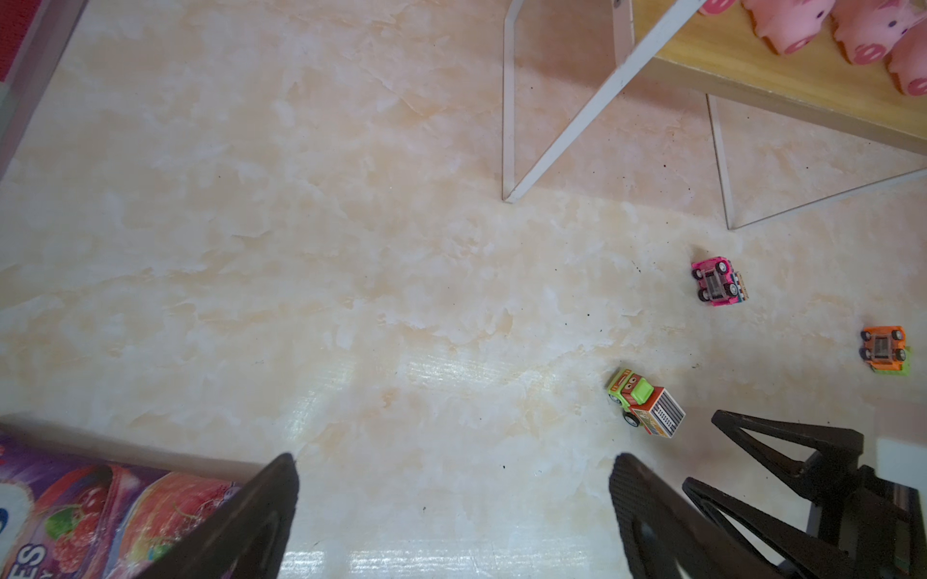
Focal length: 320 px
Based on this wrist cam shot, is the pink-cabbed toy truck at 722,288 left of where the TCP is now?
No

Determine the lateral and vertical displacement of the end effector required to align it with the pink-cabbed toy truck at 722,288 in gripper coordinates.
Right: 10.7 inches and down: 2.6 inches

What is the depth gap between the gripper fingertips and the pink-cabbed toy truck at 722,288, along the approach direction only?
9.1 inches

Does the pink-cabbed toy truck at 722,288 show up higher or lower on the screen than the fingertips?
Higher

